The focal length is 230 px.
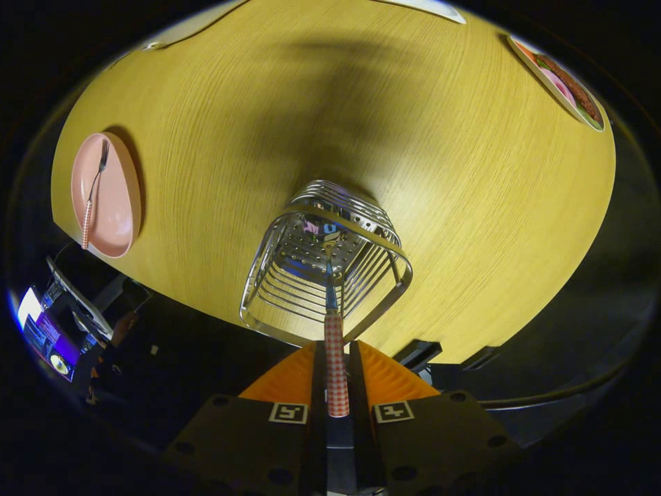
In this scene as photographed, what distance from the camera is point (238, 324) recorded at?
11.45 inches

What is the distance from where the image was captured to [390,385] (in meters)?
0.082

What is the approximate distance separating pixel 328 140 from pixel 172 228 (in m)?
0.206

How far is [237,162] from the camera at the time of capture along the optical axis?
6.87 inches

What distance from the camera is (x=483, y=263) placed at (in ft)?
0.670

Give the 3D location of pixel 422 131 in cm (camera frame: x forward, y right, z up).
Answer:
(14.5, 7.1, 10.7)

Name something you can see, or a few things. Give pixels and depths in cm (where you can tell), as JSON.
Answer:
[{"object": "pink plate", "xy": [118, 207]}, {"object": "checkered-handle spoon", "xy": [335, 358], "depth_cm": 11.6}, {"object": "wire cutlery holder", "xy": [277, 275]}]

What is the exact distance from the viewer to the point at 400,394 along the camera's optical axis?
73 millimetres

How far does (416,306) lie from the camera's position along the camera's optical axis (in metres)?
0.244

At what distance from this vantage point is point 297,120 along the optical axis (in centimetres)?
15.2

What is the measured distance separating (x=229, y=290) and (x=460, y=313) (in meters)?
0.295

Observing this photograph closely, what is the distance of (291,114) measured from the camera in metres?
0.149

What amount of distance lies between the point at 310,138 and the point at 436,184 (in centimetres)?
11.1

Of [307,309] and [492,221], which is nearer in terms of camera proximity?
[492,221]

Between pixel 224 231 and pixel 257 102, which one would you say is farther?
pixel 224 231

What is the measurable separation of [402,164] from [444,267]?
126 millimetres

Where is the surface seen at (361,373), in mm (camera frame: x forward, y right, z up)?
(97, 15, -72)

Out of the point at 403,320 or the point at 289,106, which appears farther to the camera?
the point at 403,320
